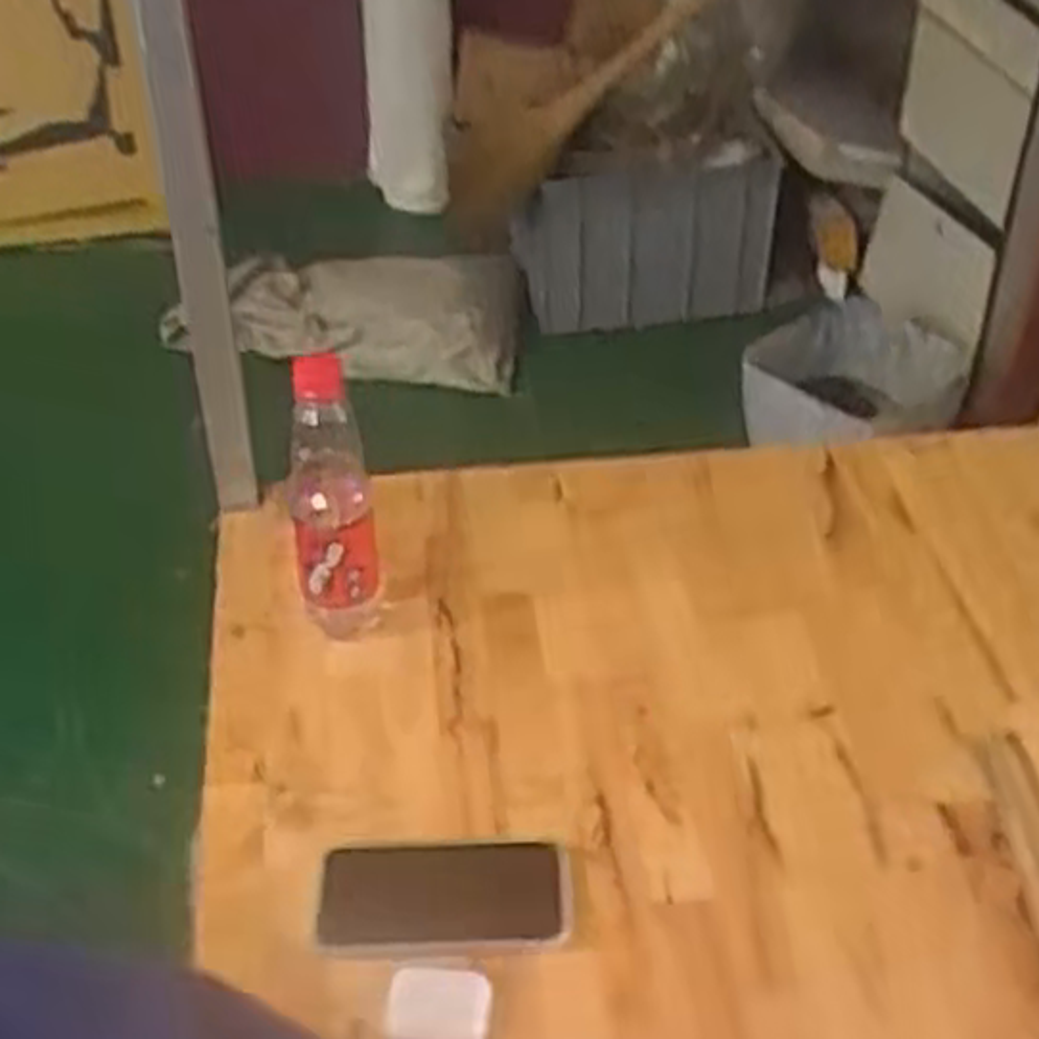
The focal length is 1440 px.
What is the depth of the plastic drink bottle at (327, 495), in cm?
93.9
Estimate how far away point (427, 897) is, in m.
0.825
